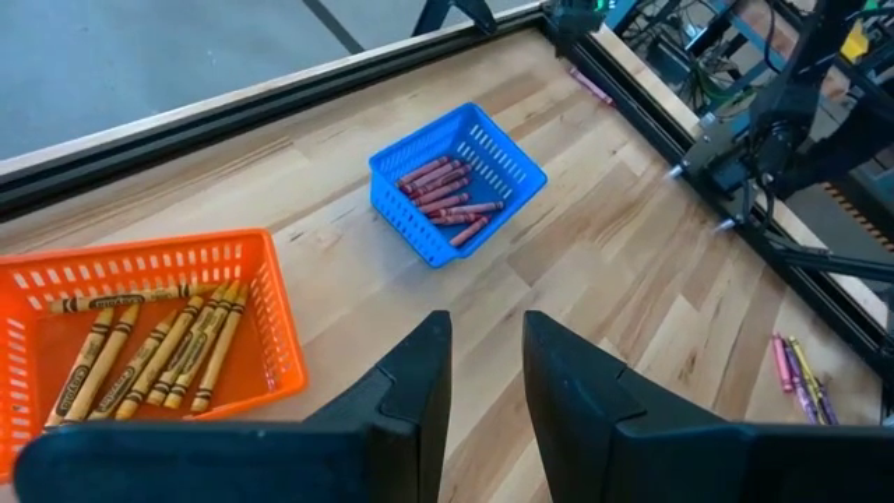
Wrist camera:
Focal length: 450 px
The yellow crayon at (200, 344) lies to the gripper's left.
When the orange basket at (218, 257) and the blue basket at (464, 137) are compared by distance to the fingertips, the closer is the orange basket.
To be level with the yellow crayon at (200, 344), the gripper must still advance 0.160 meters.
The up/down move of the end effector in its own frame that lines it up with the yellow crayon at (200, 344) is 0.101 meters down.
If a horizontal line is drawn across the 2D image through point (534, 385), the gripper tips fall above it.
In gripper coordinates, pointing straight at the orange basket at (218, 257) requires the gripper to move down.
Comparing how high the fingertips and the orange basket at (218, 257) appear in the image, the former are lower.
